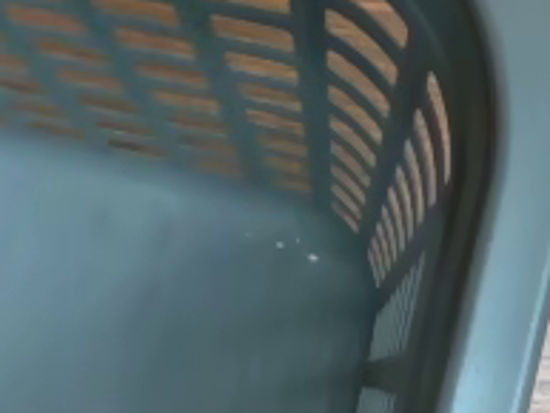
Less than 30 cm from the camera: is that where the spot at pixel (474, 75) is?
Yep.
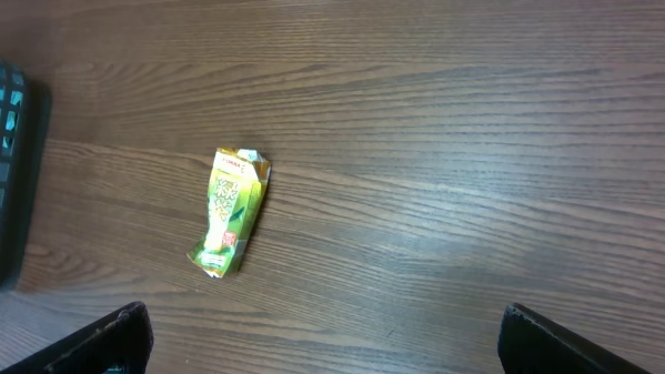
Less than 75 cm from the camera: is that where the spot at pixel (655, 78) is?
Yep.
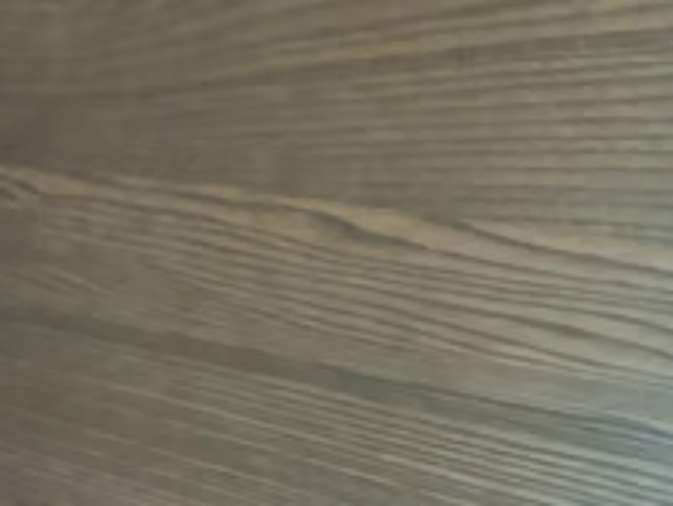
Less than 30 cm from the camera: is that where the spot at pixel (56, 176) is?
Nope.
